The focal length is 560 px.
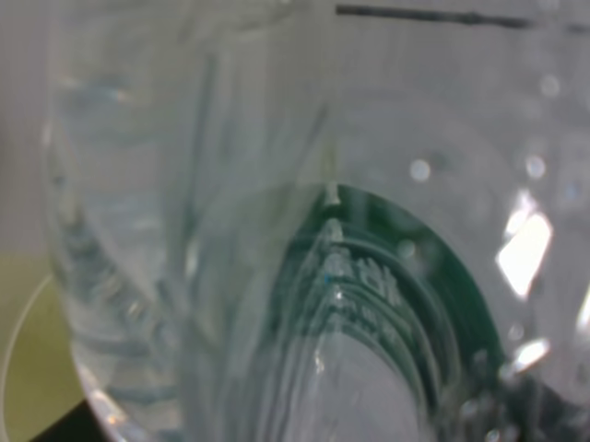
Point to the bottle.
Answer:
[323,231]

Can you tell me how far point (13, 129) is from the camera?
0.318m

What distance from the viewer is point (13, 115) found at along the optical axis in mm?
319
